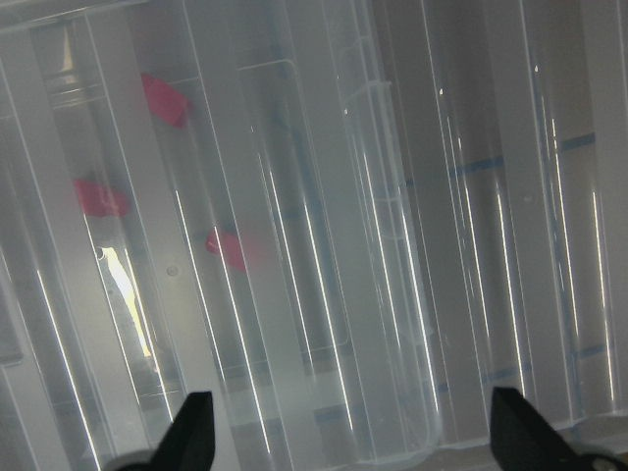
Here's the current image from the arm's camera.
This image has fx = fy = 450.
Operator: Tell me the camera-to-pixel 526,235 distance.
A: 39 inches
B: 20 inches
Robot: B
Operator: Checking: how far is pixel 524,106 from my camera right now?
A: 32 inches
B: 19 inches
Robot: B
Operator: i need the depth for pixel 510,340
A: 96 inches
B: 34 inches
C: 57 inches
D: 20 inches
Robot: D
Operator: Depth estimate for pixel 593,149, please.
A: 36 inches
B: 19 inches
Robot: B
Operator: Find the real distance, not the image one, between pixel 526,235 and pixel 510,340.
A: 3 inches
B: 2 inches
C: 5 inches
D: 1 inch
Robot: C
